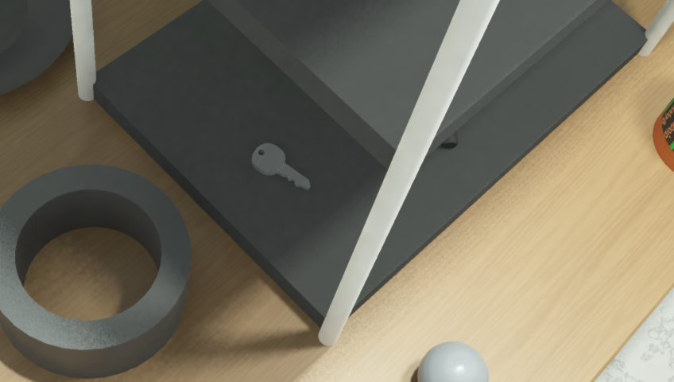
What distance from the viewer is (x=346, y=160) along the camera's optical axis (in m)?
0.66

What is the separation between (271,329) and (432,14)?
227 mm

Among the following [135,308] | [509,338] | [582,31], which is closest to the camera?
[135,308]

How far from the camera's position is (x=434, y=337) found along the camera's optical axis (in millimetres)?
631

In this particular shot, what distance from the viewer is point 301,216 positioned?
24.99 inches

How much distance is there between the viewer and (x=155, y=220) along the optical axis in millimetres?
584

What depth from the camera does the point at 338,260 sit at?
62.5 centimetres

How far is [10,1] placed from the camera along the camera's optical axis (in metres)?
0.69

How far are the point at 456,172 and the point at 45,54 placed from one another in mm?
264

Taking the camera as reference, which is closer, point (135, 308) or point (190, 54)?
point (135, 308)

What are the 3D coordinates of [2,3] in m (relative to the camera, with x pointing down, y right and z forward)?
(-0.119, -0.213, 0.685)

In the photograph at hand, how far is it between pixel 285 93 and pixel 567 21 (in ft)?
0.76

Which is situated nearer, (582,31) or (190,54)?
(190,54)

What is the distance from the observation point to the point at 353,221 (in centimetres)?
63.8

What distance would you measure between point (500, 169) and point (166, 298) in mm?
231

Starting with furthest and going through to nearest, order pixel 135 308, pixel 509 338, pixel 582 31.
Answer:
pixel 582 31 > pixel 509 338 > pixel 135 308

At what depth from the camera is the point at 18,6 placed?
68.5 cm

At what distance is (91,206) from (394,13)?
228 millimetres

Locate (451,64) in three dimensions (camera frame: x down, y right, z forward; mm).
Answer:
(-43, 39, 367)

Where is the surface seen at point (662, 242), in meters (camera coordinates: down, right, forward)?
(0.033, 0.208, 0.687)

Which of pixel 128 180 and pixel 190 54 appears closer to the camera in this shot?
pixel 128 180

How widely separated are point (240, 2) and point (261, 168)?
193mm

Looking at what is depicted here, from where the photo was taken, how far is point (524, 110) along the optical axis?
27.40 inches
